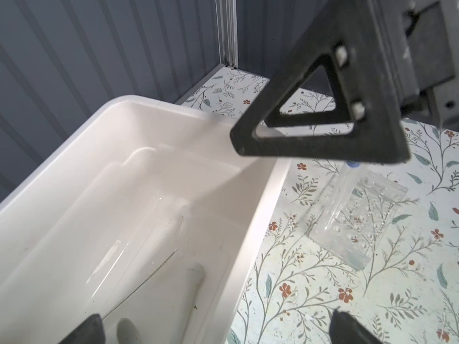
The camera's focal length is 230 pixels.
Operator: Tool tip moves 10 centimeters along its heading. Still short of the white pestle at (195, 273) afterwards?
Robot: yes
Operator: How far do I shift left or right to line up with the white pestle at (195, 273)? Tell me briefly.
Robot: Roughly 2.9 centimeters to the left.
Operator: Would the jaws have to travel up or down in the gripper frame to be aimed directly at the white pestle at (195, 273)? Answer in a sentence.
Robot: It's down.
